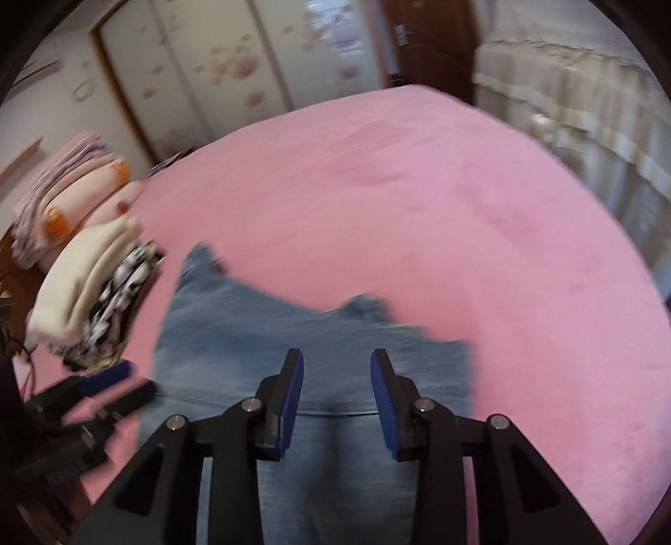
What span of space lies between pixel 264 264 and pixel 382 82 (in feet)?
5.87

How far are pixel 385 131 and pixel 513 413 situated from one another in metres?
0.58

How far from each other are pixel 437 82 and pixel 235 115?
1.81m

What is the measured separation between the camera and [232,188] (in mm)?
524

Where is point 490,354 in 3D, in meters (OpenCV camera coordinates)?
(0.118, 0.051, 0.166)

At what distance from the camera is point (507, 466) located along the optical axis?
0.04m

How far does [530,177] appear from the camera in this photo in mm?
275

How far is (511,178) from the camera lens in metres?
0.28

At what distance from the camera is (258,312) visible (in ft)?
0.69

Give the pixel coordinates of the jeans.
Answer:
(250, 334)

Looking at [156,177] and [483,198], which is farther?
[156,177]

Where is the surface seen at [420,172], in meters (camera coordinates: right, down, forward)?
(0.130, -0.179, 0.349)

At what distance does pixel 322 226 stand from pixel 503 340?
24.8cm

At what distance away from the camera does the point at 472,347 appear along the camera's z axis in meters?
0.17

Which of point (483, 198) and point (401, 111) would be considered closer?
point (483, 198)

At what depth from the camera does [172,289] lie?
0.34 metres

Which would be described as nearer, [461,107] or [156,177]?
[461,107]

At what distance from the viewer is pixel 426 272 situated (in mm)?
235
